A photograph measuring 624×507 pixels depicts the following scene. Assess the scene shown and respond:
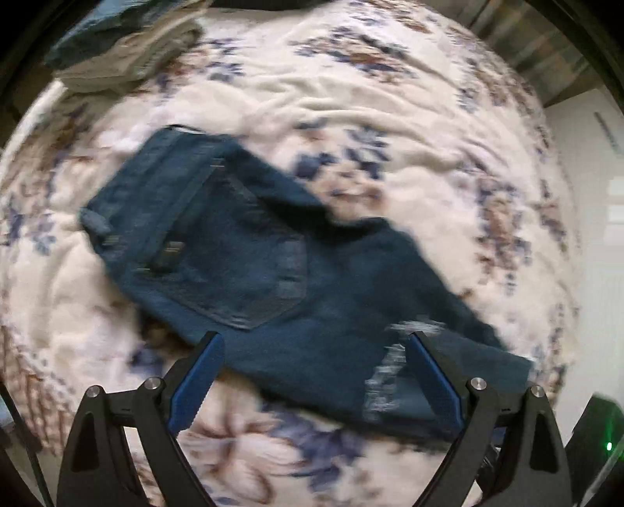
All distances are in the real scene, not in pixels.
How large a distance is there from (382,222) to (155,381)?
0.205m

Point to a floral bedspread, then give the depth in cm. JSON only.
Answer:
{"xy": [351, 98], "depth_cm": 26.6}

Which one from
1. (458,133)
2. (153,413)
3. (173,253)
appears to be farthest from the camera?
(458,133)

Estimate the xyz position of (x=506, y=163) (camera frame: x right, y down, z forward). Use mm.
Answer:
(381, -199, 323)

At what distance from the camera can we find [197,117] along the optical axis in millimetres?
217

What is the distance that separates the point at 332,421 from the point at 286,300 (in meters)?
0.125

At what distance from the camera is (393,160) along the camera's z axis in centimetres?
26.0

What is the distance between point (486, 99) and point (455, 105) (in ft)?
0.559

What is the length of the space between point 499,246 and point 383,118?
0.831 feet

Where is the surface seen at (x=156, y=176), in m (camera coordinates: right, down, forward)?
(-0.136, -0.077, 0.165)

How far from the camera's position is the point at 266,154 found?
8.97 inches

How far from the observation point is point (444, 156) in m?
0.280

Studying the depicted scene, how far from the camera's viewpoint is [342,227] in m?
0.205

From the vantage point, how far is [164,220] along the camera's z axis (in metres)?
0.162

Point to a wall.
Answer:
(601, 242)

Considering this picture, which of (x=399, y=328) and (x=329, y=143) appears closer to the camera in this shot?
(x=399, y=328)

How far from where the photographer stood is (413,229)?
24.9 centimetres

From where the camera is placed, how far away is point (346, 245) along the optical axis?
0.202 metres

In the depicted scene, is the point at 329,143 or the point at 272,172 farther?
the point at 329,143
